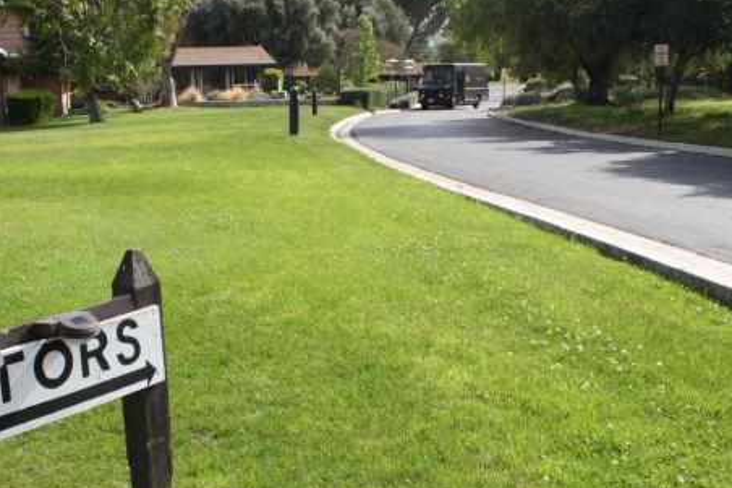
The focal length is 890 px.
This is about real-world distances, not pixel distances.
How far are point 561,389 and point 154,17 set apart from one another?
6.30 m

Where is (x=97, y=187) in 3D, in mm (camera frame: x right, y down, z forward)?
(-4199, -896, 13713)

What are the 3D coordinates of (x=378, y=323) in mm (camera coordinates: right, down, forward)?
(82, 570, 6399)

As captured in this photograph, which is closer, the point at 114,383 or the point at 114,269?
the point at 114,383

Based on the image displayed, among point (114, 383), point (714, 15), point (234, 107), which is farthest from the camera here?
point (234, 107)

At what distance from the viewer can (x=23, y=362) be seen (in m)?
3.06

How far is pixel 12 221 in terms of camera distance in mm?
10611

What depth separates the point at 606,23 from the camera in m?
30.8

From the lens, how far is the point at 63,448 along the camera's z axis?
4.60 metres

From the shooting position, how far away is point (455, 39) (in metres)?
39.9

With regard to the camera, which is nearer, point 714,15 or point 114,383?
point 114,383

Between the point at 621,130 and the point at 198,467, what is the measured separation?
2538 cm

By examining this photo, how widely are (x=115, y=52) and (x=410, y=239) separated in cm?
361

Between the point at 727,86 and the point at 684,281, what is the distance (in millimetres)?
41508

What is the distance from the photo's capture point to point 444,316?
21.6 feet

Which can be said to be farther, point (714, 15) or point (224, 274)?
point (714, 15)

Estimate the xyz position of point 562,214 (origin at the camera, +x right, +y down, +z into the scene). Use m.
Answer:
(2.49, -0.36, 11.82)

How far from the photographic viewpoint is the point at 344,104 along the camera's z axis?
51.0 m

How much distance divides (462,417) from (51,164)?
47.8ft

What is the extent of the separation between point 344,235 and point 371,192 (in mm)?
3608

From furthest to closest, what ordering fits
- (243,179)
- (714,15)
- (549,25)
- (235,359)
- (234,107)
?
(234,107)
(549,25)
(714,15)
(243,179)
(235,359)

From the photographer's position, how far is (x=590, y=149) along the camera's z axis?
22866 millimetres

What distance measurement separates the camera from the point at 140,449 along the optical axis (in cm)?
368
